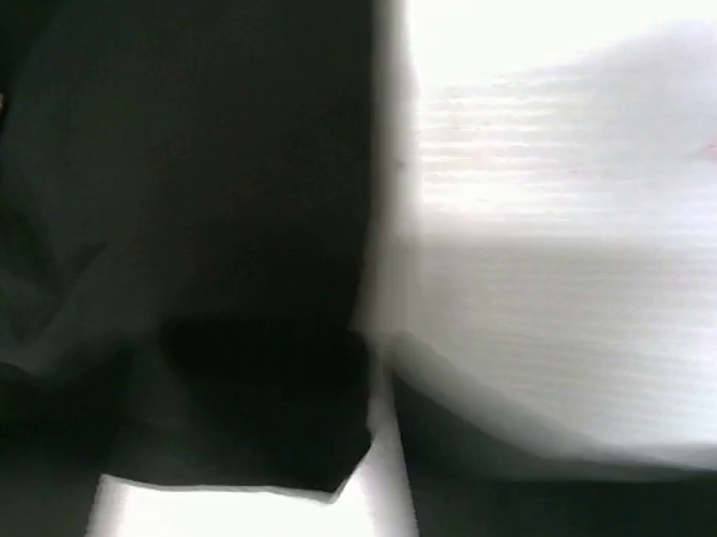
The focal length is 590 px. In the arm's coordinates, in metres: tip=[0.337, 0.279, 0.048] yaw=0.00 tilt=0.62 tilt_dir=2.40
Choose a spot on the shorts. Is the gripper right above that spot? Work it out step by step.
Shorts: at (236, 360)
Spot straight below the gripper: (267, 333)
Gap right in the image: about -0.008 m
Gap up in the image: about -0.009 m
Image right, in the arm's axes = (cos(yaw), sin(yaw)) = (cos(0.00), sin(0.00)) = (1.000, 0.000)
Image up, in the arm's axes = (-sin(yaw), cos(yaw)) = (0.000, 1.000)
Move = gap right * image right + gap up * image up = -0.008 * (1.000, 0.000) + (-0.009) * (0.000, 1.000) = (-0.008, -0.009) m
Target = tip + move = (0.337, 0.279) + (-0.008, -0.009) = (0.329, 0.270) m
Distance to move = sqrt((-0.008)^2 + (-0.009)^2) = 0.012 m
Lined up (within 0.02 m)? 0.012 < 0.02, so yes
